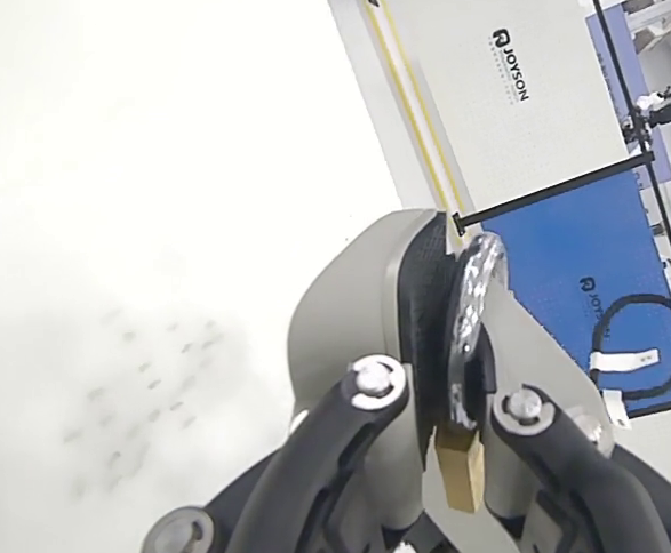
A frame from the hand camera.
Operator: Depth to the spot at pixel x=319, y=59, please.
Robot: 577 mm
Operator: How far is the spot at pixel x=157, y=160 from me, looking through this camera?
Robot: 347 mm
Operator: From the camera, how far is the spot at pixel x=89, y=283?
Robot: 289 mm
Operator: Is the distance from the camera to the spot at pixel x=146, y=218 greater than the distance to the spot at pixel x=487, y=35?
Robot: no
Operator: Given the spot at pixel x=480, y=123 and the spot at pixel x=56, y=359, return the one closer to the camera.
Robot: the spot at pixel x=56, y=359
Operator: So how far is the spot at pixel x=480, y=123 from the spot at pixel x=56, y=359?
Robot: 2836 mm
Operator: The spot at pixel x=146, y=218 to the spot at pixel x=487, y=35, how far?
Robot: 2769 mm
